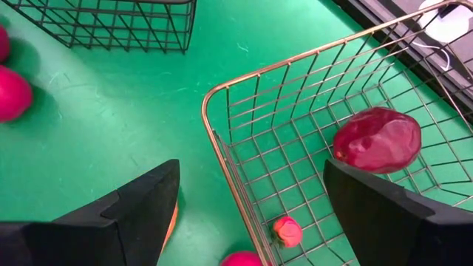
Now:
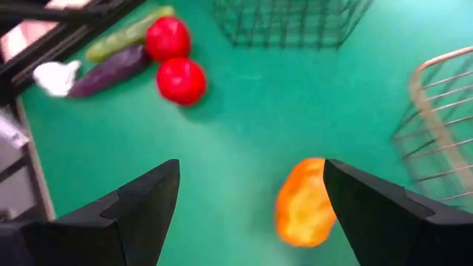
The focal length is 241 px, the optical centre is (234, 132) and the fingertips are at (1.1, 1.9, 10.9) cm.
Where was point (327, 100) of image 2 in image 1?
[172, 109]
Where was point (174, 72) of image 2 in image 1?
out of view
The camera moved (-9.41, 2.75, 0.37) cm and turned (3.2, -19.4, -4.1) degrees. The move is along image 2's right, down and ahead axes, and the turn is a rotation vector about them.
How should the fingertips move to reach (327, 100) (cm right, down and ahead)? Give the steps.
Match in image 1: (172, 109)
Lens distortion: small
Corrected for the turn = (172, 109) rotated by (-3.2, 19.4, 4.1) degrees = (256, 122)
Parallax in x = 256 − 327 = -71 px
Pixels from centre = 256 − 234 = 22 px
Depth = (focal length × move right − pixels from centre × move ahead) ÷ parallax = (241 × (-9.41) − 22 × 0.37) ÷ (-71) = (-2267.81 − 8.14) ÷ (-71) = -2275.95 ÷ (-71) = 32.1 cm
Right of the camera = (x − centre x) × depth ÷ focal length = (327 − 234) × 32.1 ÷ 241 = 12.4 cm
Down from the camera = (y − centre y) × depth ÷ focal length = (100 − 132) × 32.1 ÷ 241 = -4.3 cm
Offset = (right, down, depth) − fingertips = (12.4, -4.3, 32.1) − (1.1, 1.9, 10.9) = (11.3, -6.2, 21.2) cm
Between the fingers? no
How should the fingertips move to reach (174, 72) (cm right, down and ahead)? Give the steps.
Match in image 1: out of view, so can't triangulate
Estimated depth ≈ 31.6 cm
Right of the camera = (x − centre x) × depth ÷ focal length = (174 − 234) × 31.6 ÷ 241 = -7.9 cm
Down from the camera = (y − centre y) × depth ÷ focal length = (72 − 132) × 31.6 ÷ 241 = -7.9 cm
Offset = (right, down, depth) − fingertips = (-7.9, -7.9, 31.6) − (1.1, 1.9, 10.9) = (-9.0, -9.8, 20.7) cm
Between the fingers? no
